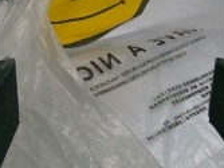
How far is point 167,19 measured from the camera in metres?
0.279

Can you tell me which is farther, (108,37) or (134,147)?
(108,37)

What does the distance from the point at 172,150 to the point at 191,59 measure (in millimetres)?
90

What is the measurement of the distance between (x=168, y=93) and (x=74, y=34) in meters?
0.092

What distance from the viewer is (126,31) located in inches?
10.74

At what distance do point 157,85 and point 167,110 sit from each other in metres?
0.024

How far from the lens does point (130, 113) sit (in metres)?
0.223

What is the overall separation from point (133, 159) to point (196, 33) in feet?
0.471

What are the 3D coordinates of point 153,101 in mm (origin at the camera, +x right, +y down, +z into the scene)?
(32, 13, 233)

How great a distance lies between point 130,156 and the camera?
20.1cm

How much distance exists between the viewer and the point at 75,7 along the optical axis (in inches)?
9.04

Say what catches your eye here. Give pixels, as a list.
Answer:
- clear plastic bag (204, 20)

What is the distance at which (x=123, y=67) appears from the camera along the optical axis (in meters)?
0.248

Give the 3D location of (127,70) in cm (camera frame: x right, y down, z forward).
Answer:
(1.3, -1.2, 24.7)

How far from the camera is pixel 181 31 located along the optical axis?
0.281 metres

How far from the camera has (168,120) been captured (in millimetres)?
224

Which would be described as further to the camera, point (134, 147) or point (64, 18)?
point (64, 18)
